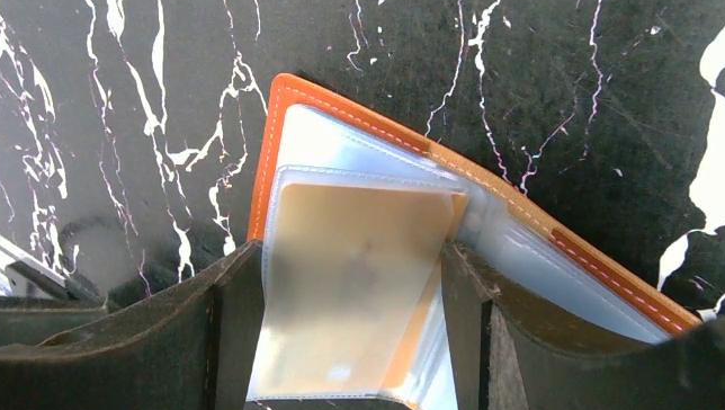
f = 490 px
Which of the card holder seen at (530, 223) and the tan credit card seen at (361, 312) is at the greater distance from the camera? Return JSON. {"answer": "tan credit card"}
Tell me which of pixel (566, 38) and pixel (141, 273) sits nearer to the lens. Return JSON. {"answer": "pixel (566, 38)"}
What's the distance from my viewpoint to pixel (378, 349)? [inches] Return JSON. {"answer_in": 6.4}
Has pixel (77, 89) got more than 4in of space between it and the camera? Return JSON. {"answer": true}
